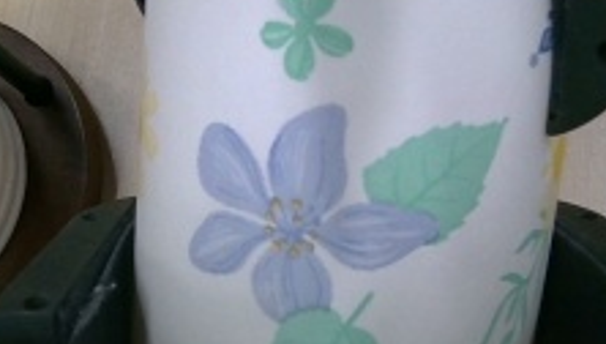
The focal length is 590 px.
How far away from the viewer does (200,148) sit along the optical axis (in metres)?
0.06

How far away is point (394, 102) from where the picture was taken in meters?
0.05

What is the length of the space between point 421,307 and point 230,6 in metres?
0.03

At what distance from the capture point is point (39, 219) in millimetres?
155

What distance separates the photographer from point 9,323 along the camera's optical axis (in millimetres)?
60

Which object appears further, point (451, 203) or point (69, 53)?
point (69, 53)

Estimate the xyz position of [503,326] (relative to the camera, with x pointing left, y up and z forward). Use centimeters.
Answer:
(-2.2, -1.7, 6.5)

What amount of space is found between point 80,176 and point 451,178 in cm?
12.6

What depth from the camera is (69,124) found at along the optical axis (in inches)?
6.39

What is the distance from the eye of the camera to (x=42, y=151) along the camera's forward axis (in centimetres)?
16.0

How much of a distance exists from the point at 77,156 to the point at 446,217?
127 mm

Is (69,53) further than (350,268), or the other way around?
(69,53)

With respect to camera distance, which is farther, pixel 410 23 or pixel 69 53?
pixel 69 53

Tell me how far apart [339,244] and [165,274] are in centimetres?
2.2

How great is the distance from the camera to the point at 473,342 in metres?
0.06

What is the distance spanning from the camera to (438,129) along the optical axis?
0.06 m

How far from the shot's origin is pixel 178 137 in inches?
2.42

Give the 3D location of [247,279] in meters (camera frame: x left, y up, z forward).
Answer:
(0.006, -0.011, 0.059)

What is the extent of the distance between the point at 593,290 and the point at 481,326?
17mm

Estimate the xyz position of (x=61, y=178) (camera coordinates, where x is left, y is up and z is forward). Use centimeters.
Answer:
(6.6, -0.2, 15.8)

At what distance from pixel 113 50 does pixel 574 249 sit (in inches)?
5.85
